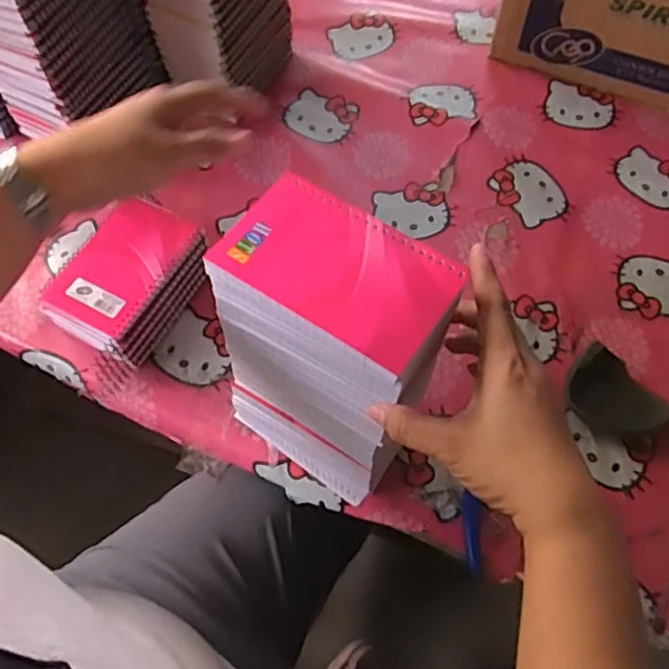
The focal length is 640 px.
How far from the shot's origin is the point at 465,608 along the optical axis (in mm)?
966

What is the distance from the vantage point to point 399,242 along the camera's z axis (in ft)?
1.22

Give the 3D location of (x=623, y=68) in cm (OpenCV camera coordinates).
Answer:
(32.1, -29.4, 70.7)

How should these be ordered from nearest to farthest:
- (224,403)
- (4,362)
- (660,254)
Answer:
(224,403)
(660,254)
(4,362)

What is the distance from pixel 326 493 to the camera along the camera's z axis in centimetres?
53.3

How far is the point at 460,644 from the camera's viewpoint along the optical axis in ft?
3.01

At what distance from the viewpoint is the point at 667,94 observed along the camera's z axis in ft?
2.40

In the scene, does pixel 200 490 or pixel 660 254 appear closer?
pixel 200 490

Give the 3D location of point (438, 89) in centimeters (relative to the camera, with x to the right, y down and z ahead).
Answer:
(12.1, -28.6, 74.5)

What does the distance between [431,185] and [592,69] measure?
0.798 ft

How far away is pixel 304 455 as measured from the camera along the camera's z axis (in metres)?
0.54

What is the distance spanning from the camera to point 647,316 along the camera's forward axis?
23.97 inches

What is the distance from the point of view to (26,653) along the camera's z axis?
0.752 feet

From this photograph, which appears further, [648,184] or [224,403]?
[648,184]

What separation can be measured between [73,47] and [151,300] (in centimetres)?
26.0

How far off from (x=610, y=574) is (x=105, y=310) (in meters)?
0.43

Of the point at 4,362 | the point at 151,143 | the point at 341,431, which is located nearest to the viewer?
the point at 151,143

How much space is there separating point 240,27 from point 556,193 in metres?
0.37

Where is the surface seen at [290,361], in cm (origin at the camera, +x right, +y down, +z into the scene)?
(-2.9, 1.8, 41.5)

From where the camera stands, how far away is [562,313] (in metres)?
0.61

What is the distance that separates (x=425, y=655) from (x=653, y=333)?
59.2 cm

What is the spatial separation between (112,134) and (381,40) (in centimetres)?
50.9
